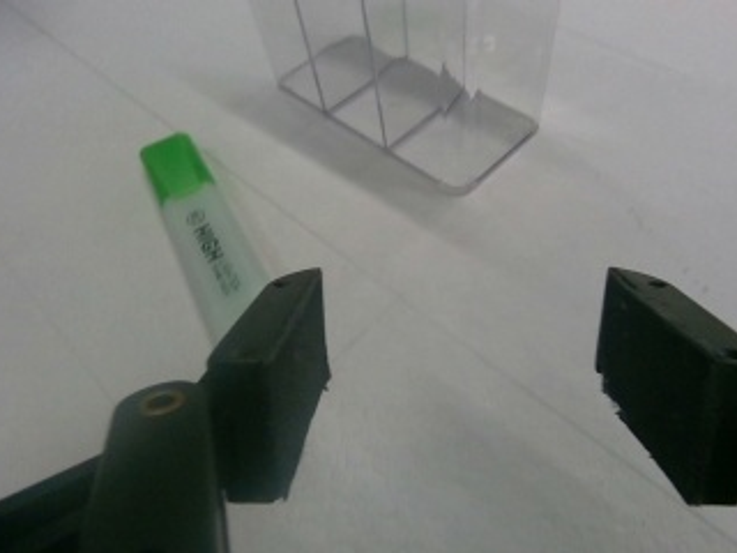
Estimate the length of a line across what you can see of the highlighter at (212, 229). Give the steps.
True size ≈ 2.5 cm
Edges: (174, 246), (235, 219)
Apparent size = √((235 - 174)² + (246 - 219)²) = 67 px
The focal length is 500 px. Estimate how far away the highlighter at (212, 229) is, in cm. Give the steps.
Distance = focal length · true size / apparent size = 500 · 2.5 / 67 = 18.7 cm
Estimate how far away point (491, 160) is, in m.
0.22
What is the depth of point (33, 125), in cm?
25.5
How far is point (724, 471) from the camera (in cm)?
7.1
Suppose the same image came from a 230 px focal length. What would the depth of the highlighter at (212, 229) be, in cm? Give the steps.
Distance = focal length · true size / apparent size = 230 · 2.5 / 67 = 8.6 cm
